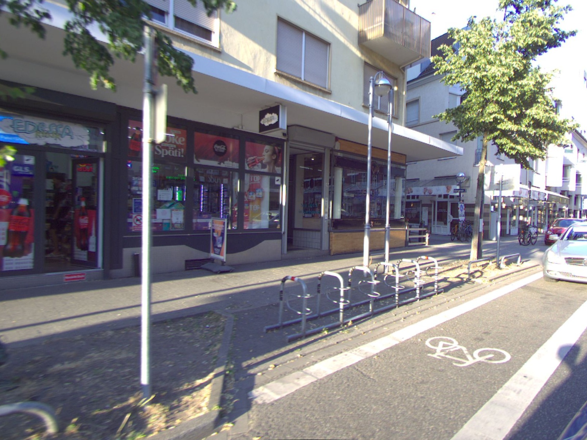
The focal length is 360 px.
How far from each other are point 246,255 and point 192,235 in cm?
156

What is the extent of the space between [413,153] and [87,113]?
11.9m

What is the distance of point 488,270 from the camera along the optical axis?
29.9ft

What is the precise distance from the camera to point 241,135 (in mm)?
9115

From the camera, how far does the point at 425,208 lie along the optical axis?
24.6 meters

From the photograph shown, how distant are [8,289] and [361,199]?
27.1m

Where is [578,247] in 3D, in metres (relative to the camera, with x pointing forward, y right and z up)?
(7.65, 6.20, -0.57)

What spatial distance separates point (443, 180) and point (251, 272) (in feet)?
58.5

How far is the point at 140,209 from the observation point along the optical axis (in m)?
9.16

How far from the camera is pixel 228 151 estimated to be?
29.2 ft

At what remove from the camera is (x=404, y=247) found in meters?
14.0

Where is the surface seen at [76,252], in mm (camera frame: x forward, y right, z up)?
(7552, -4343, -632)

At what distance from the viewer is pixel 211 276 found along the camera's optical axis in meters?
7.66

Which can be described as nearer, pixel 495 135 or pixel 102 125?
pixel 102 125

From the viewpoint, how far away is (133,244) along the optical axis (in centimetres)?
750

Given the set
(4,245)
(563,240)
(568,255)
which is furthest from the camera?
(563,240)

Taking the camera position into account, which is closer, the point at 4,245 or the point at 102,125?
the point at 4,245

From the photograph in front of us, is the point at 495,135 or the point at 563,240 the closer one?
the point at 563,240

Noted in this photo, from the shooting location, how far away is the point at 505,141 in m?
9.66

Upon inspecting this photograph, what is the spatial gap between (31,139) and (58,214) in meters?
2.84

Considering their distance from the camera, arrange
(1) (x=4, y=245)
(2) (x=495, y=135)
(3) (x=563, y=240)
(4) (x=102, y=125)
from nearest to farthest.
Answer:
(1) (x=4, y=245) < (4) (x=102, y=125) < (3) (x=563, y=240) < (2) (x=495, y=135)

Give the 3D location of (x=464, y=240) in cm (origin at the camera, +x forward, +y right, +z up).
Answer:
(1841, 882, -101)

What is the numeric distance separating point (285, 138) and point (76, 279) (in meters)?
5.83
